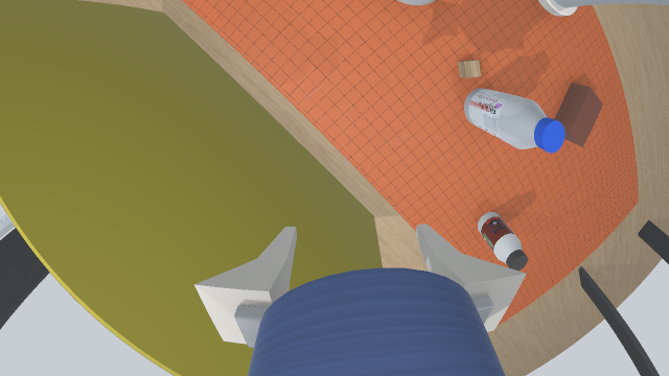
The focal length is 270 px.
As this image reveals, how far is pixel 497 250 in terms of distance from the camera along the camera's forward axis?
0.326m

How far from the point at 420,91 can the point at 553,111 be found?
22.9 centimetres

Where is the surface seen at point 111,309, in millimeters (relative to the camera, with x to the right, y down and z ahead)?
(-303, 165, 248)

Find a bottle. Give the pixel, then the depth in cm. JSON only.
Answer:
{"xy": [513, 120], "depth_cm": 21.1}

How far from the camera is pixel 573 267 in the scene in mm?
441

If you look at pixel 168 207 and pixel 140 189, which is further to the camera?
pixel 168 207

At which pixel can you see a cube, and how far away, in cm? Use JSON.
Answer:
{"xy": [469, 68], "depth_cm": 27.5}

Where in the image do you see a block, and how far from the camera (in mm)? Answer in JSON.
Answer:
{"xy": [578, 113], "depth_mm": 260}

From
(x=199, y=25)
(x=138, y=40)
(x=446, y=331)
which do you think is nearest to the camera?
(x=446, y=331)

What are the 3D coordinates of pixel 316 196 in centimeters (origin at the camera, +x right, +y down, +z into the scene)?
(-7.1, 3.4, 103.2)

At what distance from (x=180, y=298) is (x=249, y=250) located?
21.9cm

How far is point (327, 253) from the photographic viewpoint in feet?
2.683

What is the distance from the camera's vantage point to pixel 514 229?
1.296 ft

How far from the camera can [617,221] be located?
1.262 ft

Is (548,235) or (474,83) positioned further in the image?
(548,235)

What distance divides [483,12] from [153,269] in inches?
23.96

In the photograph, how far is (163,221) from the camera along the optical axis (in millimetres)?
421

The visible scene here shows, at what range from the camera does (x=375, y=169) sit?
360 mm

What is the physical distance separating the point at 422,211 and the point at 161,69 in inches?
35.02

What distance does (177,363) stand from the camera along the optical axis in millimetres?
274
